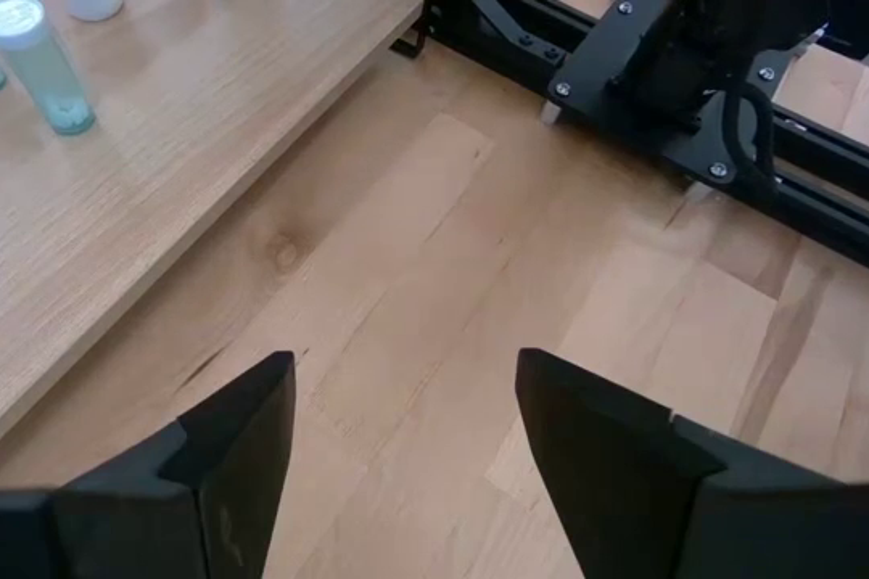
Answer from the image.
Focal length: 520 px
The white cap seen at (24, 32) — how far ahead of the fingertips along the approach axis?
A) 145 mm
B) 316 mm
A) 145 mm
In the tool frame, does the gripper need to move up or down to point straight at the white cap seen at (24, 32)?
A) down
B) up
B) up
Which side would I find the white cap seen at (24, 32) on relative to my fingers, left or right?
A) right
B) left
B) left
